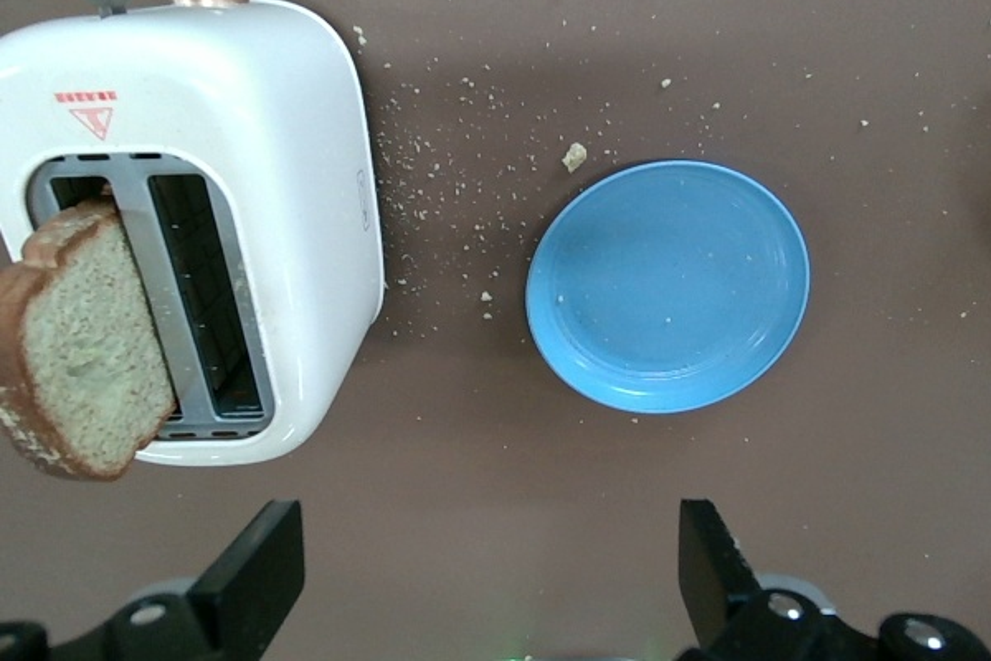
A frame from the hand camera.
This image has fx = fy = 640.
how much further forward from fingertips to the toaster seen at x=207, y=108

101 millimeters

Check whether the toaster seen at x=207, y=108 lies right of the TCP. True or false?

false

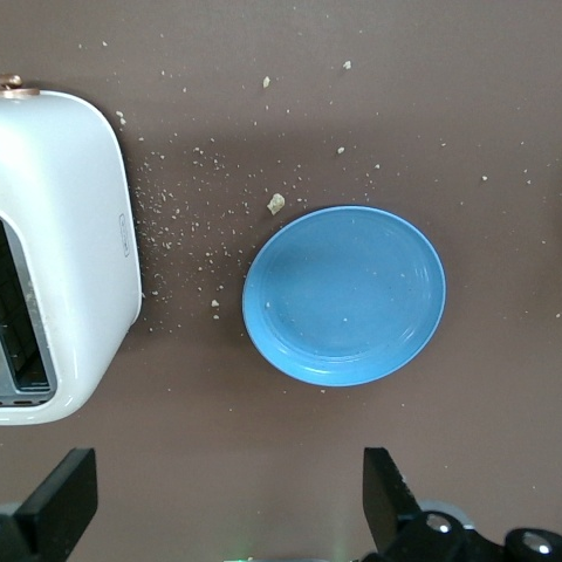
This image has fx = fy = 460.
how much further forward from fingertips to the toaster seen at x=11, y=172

99 millimeters

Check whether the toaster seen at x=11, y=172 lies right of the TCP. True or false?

false

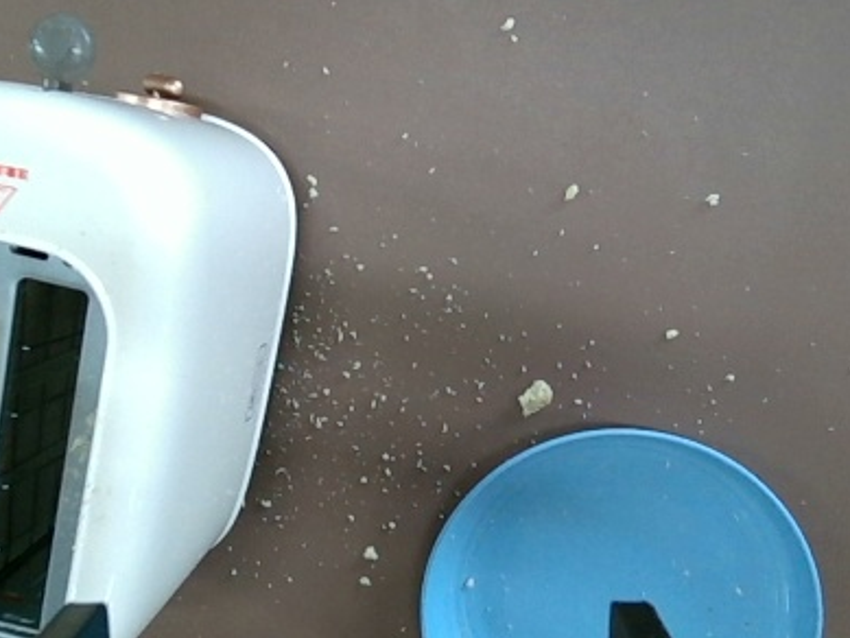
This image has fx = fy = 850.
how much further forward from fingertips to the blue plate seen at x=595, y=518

262 millimeters

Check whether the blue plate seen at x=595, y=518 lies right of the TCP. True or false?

true

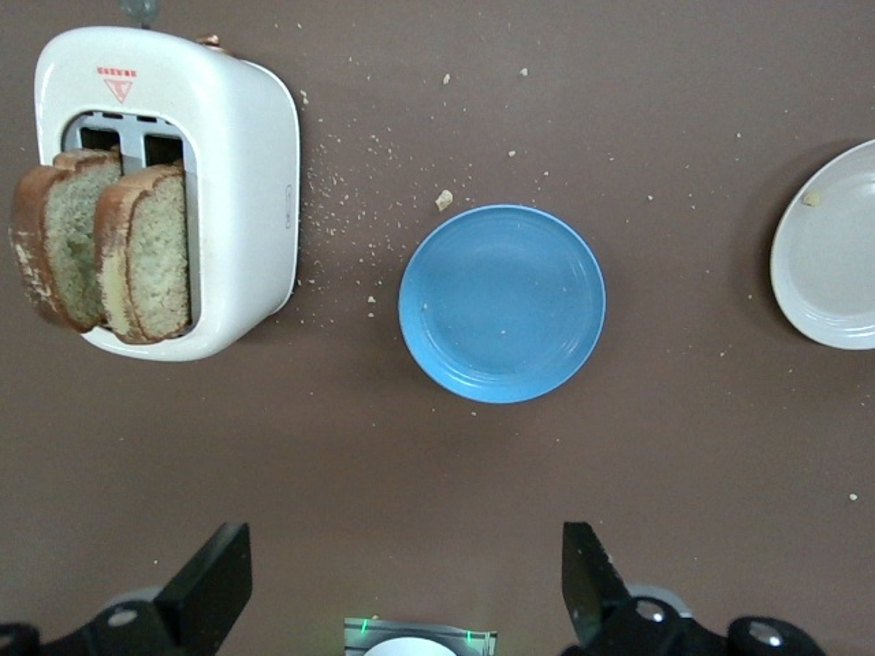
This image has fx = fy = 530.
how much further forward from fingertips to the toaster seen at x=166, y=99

180 millimeters

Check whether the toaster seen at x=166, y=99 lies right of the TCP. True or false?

false

